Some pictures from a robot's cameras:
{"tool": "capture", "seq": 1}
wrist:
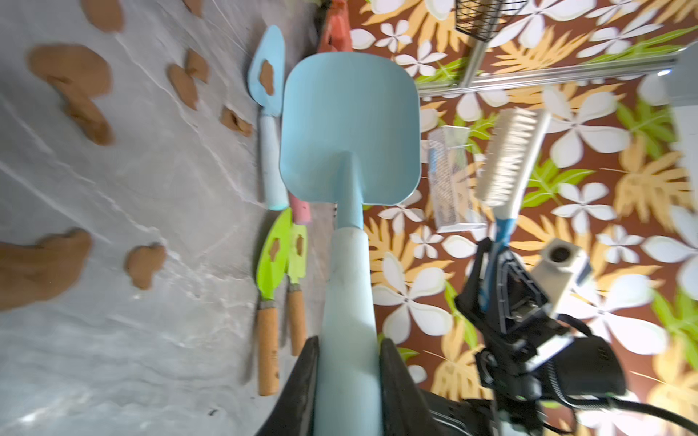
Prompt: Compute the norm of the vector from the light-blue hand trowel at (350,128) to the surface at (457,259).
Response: 732 mm

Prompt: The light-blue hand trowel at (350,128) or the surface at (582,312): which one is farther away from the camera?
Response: The surface at (582,312)

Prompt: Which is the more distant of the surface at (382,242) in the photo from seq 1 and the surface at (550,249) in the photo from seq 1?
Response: The surface at (382,242) in the photo from seq 1

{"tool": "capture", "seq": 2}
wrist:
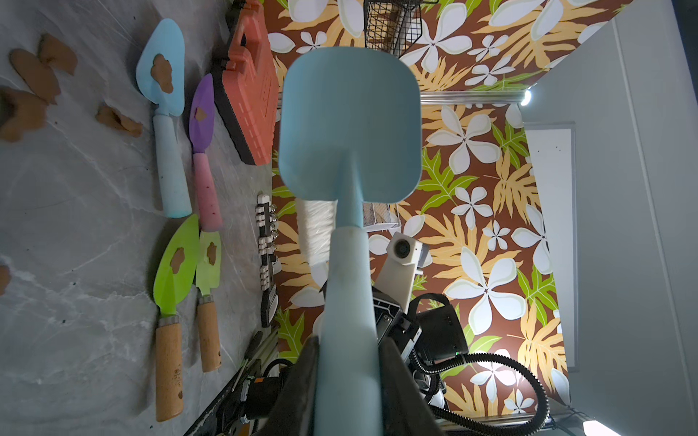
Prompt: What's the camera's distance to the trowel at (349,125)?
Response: 122 mm

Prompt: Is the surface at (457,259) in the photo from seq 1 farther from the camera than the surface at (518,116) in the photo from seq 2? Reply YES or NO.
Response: NO

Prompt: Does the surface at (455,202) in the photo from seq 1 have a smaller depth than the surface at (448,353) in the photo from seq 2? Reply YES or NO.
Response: NO

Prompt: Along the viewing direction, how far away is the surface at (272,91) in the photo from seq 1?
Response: 311 mm

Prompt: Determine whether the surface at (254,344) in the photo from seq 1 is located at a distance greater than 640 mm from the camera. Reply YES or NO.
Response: NO

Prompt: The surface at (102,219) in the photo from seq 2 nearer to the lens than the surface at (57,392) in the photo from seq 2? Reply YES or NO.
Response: NO

